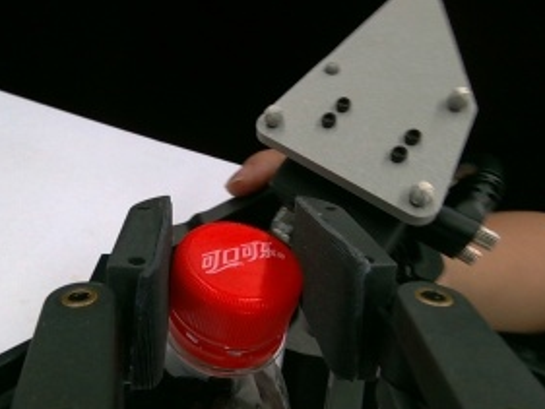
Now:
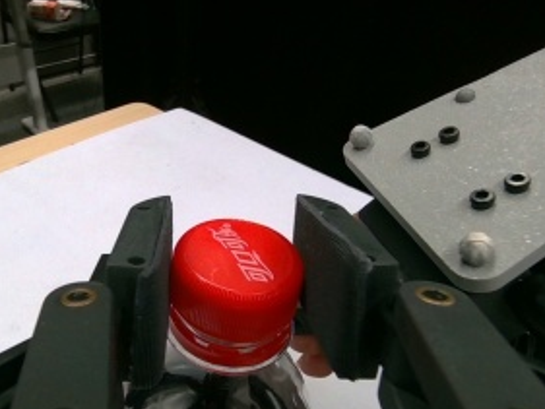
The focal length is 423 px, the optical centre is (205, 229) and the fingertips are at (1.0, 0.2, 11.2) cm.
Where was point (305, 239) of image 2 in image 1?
[239, 201]
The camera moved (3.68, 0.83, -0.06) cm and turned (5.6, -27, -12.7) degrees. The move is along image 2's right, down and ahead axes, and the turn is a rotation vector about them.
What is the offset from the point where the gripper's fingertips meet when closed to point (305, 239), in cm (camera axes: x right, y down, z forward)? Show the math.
Same point in image 1: (239, 201)
Lens distortion: small
With the camera's turn undone = (239, 201) rotated by (-5.6, 27, 12.7) degrees = (465, 276)
Disparity in x = 465 - 305 = 160 px
Pixels from centre = 465 - 205 = 260 px
Depth = (focal length · move right - pixels from centre · move ahead) / disparity = (423 · 3.68 - 260 · (-0.06)) / 160 = (1556.64 - (-15.6)) / 160 = 1572.24 / 160 = 9.8 cm
Right of the camera = (x - centre x) · depth / focal length = (305 - 205) · 9.8 / 423 = 2.3 cm
Down from the camera = (y - centre y) · depth / focal length = (239 - 229) · 9.8 / 423 = 0.2 cm
Offset = (right, down, depth) - fingertips = (2.3, 0.2, 9.8) - (1.0, 0.2, 11.2) = (1.3, 0.0, -1.4) cm
If I closed now, would that point be between the fingertips? yes
